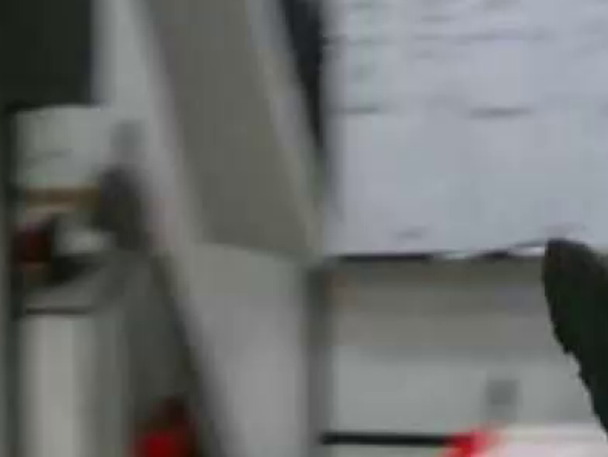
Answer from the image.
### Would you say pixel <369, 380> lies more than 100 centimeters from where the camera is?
Yep

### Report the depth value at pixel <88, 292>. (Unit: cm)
Its depth is about 196.3 centimeters.

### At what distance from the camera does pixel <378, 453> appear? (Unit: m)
I'd say 3.078 meters.

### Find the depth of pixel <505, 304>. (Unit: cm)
Roughly 306.1 centimeters.

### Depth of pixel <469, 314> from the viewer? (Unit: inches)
Its depth is about 120.4 inches.

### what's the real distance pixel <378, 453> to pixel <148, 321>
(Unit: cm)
Estimated: 99.7 centimeters.

